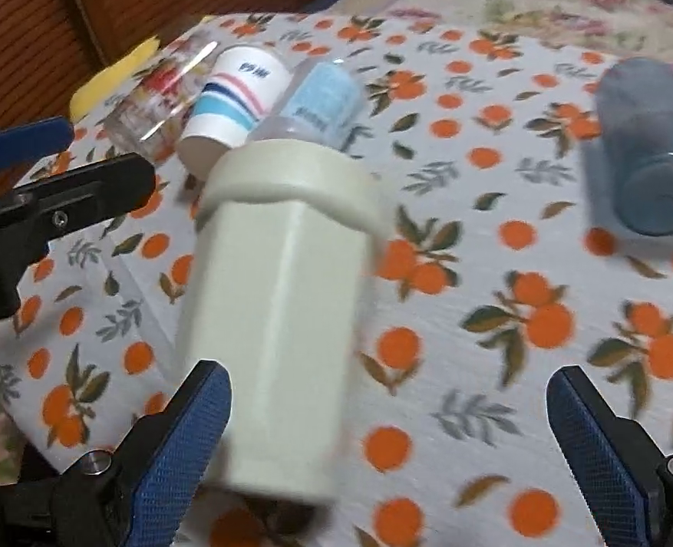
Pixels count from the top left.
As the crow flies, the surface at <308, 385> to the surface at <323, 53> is 35 centimeters.
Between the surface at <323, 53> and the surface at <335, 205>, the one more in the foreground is the surface at <335, 205>.
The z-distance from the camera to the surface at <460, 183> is 28 centimeters.
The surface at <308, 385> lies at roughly 16 centimeters from the camera.
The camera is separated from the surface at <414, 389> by 21 centimeters.
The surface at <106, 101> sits 44 centimeters from the camera.
